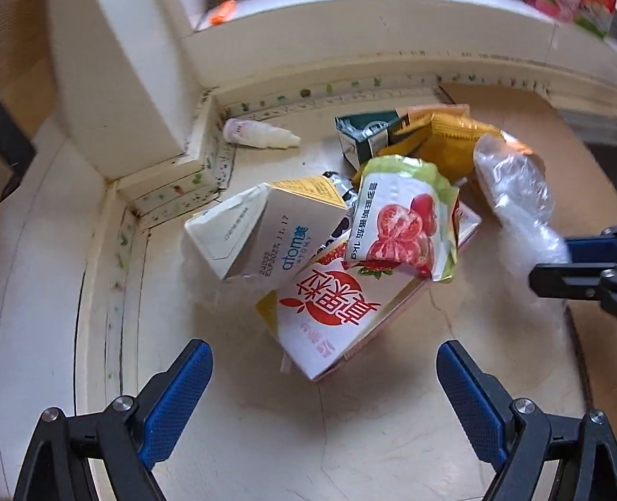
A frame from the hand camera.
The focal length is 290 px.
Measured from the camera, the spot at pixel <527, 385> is 13.0 cm away.
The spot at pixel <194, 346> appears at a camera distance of 10.0 cm.
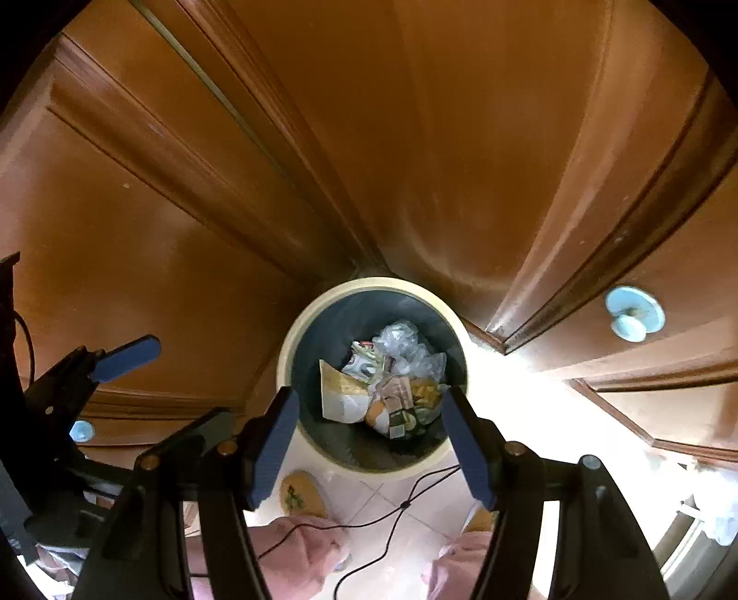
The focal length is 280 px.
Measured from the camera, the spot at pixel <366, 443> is 39.2 cm away.
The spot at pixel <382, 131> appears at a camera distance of 14.7 cm.
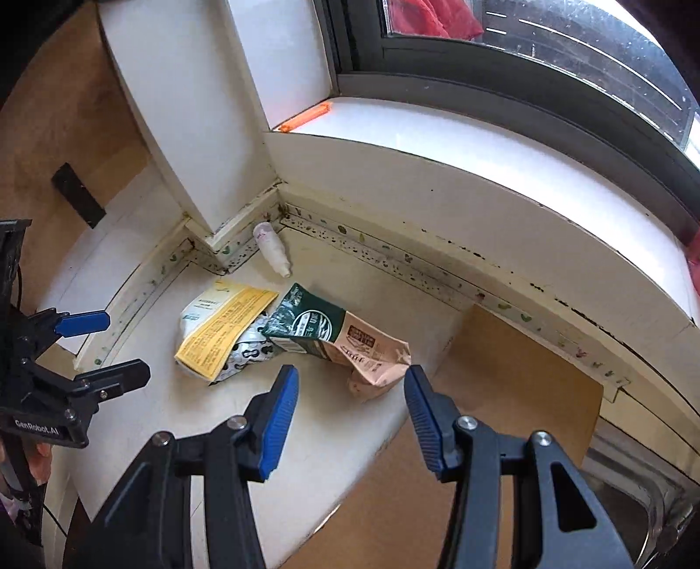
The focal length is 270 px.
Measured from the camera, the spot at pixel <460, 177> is 16.2 cm away.
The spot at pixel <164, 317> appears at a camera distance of 27.1 cm.
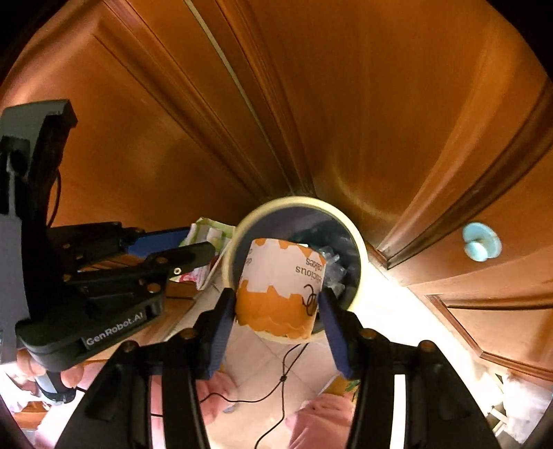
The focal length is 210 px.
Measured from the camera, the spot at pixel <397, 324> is 44.6 cm away.
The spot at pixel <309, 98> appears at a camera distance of 17.9 cm.
